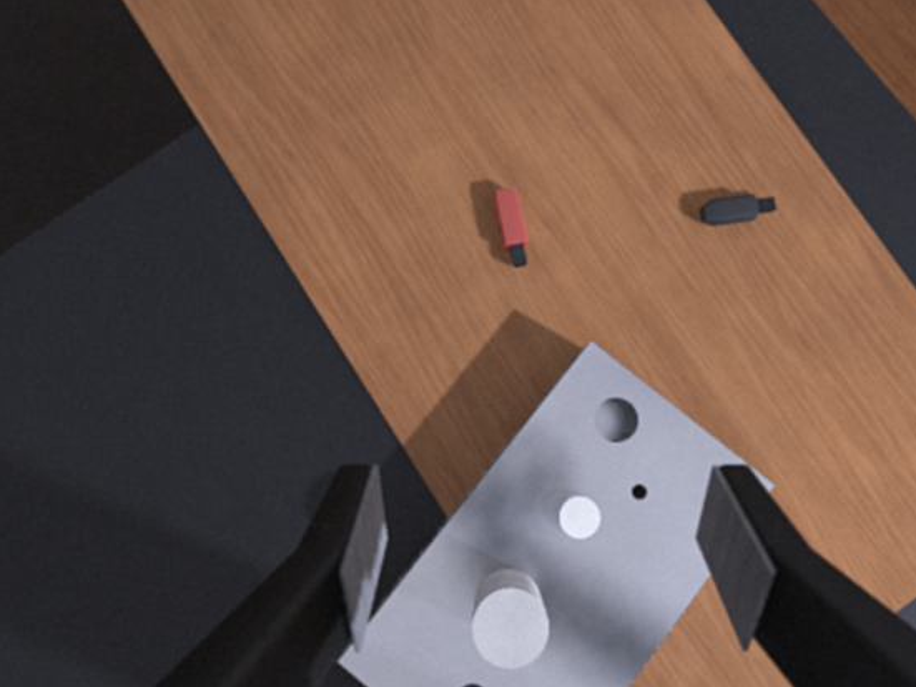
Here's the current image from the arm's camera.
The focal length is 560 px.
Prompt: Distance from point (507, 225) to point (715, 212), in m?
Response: Roughly 0.123 m

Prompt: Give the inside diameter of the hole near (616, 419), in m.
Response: Roughly 0.024 m

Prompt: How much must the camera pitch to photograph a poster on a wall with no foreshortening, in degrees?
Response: Roughly 81 deg

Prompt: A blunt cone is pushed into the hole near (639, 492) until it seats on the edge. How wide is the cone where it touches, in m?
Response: Roughly 0.008 m

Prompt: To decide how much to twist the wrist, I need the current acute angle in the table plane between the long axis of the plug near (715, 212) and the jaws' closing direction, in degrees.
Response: Roughly 8 deg

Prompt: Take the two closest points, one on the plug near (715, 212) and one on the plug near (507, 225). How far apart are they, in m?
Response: Roughly 0.107 m

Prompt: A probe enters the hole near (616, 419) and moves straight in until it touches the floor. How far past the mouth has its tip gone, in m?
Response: Roughly 0.026 m

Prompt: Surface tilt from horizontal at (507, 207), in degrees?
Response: Roughly 1 deg

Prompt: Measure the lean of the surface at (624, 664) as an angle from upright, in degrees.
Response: Roughly 90 deg

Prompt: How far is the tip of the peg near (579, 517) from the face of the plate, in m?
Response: Roughly 0.006 m

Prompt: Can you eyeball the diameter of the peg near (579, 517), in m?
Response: Roughly 0.020 m

